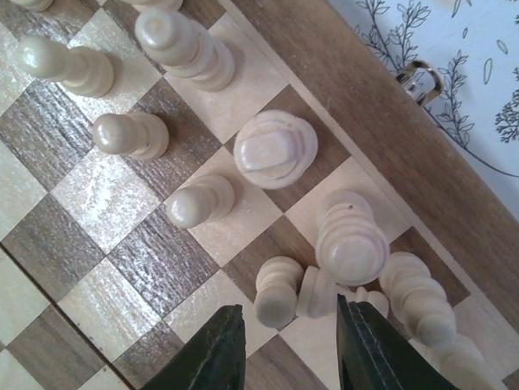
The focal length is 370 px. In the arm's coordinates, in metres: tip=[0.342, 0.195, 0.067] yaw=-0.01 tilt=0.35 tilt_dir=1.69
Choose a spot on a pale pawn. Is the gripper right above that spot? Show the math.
Pale pawn: at (201, 203)
Where the gripper would land: (302, 292)
Error right in the picture ≈ -0.027 m
Error up in the picture ≈ 0.031 m
Picture right, in the arm's axes = (cos(yaw), sin(yaw)) = (cos(-0.01), sin(-0.01)) = (1.000, -0.010)
Picture up, in the arm's axes = (-sin(yaw), cos(yaw)) = (0.010, 1.000)
Move = error right × picture right + error up × picture up = -0.027 × (1.000, -0.010) + 0.031 × (0.010, 1.000) = (-0.027, 0.031) m
Goal = tip + move = (0.342, 0.195) + (-0.027, 0.031) = (0.315, 0.226) m
Length of the move = √((-0.027)² + 0.031²) = 0.041 m
Lined up (within 0.02 m)? 0.041 ≥ 0.02, so no
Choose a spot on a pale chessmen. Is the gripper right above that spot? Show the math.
Pale chessmen: at (79, 66)
Where the gripper would land: (302, 292)
Error right in the picture ≈ -0.066 m
Error up in the picture ≈ 0.071 m
Picture right, in the arm's axes = (cos(yaw), sin(yaw)) = (cos(-0.01), sin(-0.01)) = (1.000, -0.010)
Picture up, in the arm's axes = (-sin(yaw), cos(yaw)) = (0.010, 1.000)
Move = error right × picture right + error up × picture up = -0.066 × (1.000, -0.010) + 0.071 × (0.010, 1.000) = (-0.065, 0.072) m
Goal = tip + move = (0.342, 0.195) + (-0.065, 0.072) = (0.277, 0.267) m
Length of the move = √((-0.065)² + 0.072²) = 0.097 m
Lined up (within 0.02 m)? 0.097 ≥ 0.02, so no
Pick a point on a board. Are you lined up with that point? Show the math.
Board: at (73, 289)
Where the gripper would land: (302, 292)
Error right in the picture ≈ -0.085 m
Error up in the picture ≈ -0.004 m
Picture right, in the arm's axes = (cos(yaw), sin(yaw)) = (cos(-0.01), sin(-0.01)) = (1.000, -0.010)
Picture up, in the arm's axes = (-sin(yaw), cos(yaw)) = (0.010, 1.000)
Move = error right × picture right + error up × picture up = -0.085 × (1.000, -0.010) + (-0.004) × (0.010, 1.000) = (-0.085, -0.003) m
Goal = tip + move = (0.342, 0.195) + (-0.085, -0.003) = (0.257, 0.192) m
Length of the move = √((-0.085)² + (-0.003)²) = 0.085 m
Lined up (within 0.02 m)? 0.085 ≥ 0.02, so no
